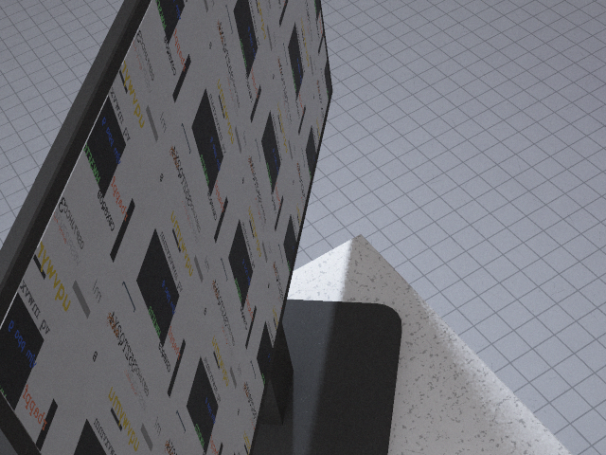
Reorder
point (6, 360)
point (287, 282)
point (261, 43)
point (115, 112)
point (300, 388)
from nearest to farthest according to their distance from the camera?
point (6, 360) → point (115, 112) → point (261, 43) → point (287, 282) → point (300, 388)

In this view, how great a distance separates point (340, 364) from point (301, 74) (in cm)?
25.6

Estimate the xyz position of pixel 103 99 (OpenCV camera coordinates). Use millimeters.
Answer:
(-84, -54, 404)

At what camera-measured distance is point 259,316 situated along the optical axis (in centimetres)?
67.8

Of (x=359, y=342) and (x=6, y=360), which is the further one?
(x=359, y=342)

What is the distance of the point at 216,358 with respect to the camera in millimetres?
576

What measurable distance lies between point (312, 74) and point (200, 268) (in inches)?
13.47

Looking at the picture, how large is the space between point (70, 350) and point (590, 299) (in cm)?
148.0

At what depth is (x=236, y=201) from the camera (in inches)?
23.95

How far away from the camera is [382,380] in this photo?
827 mm

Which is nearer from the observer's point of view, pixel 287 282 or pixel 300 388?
pixel 287 282

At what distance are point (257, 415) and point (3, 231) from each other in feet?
4.917

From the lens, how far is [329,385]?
2.725 feet

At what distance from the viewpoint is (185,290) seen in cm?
51.5

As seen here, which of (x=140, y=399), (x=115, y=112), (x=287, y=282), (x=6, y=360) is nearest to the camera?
(x=6, y=360)

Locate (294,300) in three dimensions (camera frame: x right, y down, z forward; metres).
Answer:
(-0.009, 0.069, 0.900)

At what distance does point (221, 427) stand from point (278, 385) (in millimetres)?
201

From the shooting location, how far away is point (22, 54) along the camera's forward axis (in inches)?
98.13

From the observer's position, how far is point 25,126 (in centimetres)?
228.3

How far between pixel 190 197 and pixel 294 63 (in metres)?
0.275

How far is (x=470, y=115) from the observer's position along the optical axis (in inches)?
82.89

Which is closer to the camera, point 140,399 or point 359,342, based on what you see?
point 140,399

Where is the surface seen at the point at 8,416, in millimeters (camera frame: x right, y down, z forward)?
(-103, 66, 333)
